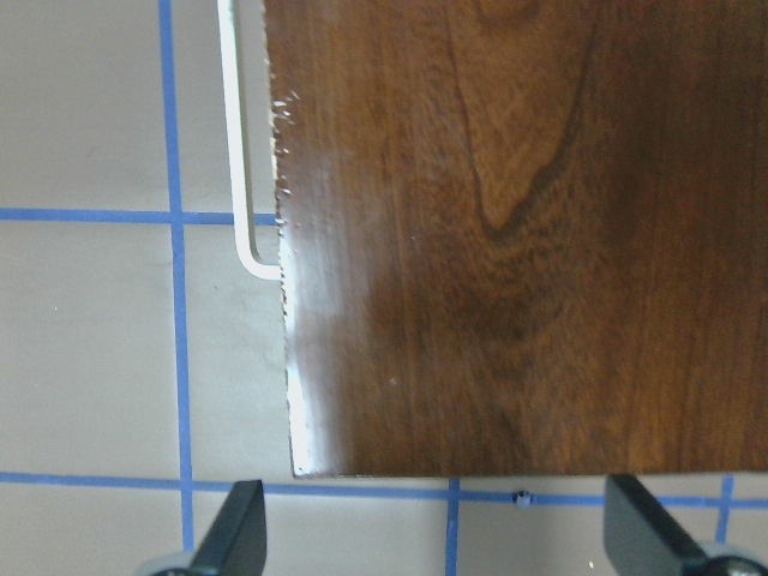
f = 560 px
Prompt: The white bar handle at (228,21) right of the gripper? True or false?
Response: False.

Prompt: How far should the fingers shift up or down, in the wrist frame, to be in line with the white bar handle at (228,21)? Answer in a sentence.
Response: Shift 0.184 meters up to line up.

Prompt: Report the distance the white bar handle at (228,21) lies ahead of the fingertips along the gripper's heading. Tell me briefly.
Response: About 0.156 meters.

